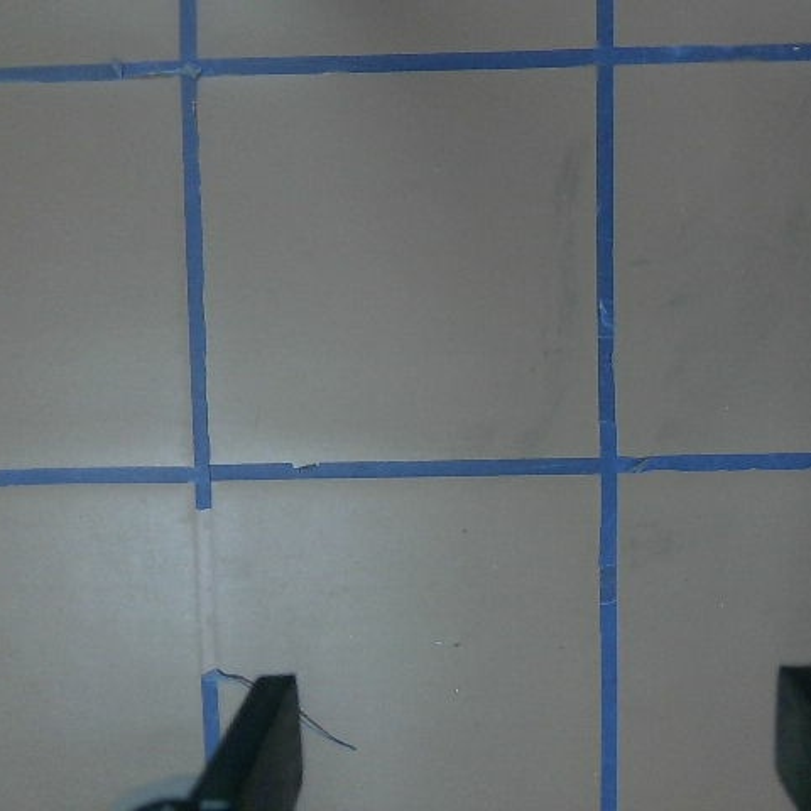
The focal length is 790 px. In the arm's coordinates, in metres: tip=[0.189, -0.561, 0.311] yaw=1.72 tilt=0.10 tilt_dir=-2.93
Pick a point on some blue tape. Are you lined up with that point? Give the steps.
Blue tape: pixel (686, 463)
Going straight down, the gripper lands at: (503, 500)
Error right in the picture ≈ 0.110 m
Error up in the picture ≈ 0.020 m
Picture right, in the arm's axes = (cos(yaw), sin(yaw)) = (cos(1.72), sin(1.72)) = (-0.149, 0.989)
Picture up, in the arm's axes = (-sin(yaw), cos(yaw)) = (-0.989, -0.149)
Move = error right * picture right + error up * picture up = 0.110 * (-0.149, 0.989) + 0.020 * (-0.989, -0.149) = (-0.036, 0.106) m
Target = tip + move = (0.189, -0.561) + (-0.036, 0.106) = (0.153, -0.455) m
Length of the move = sqrt((-0.036)^2 + 0.106^2) = 0.112 m
Lined up (within 0.02 m)? 0.112 >= 0.02, so no
